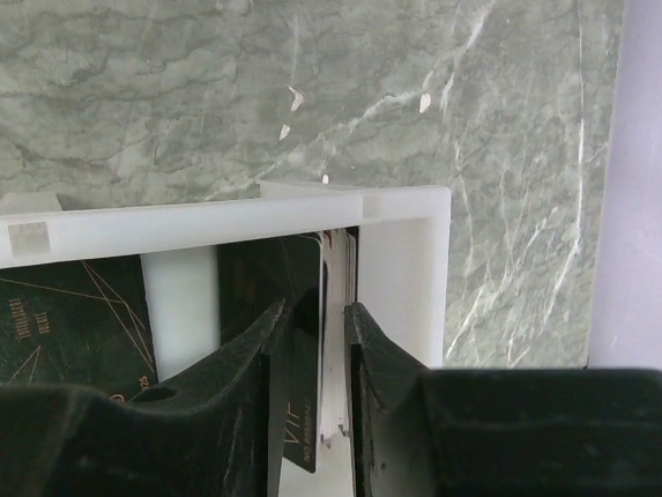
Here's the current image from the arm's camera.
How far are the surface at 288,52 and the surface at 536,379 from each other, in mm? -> 195 millimeters
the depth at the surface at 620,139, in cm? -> 38.2 centimeters
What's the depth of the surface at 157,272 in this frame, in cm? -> 17.2 centimeters
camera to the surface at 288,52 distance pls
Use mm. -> 200 millimeters
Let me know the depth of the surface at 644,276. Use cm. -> 39.7 centimeters
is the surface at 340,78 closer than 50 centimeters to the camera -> yes
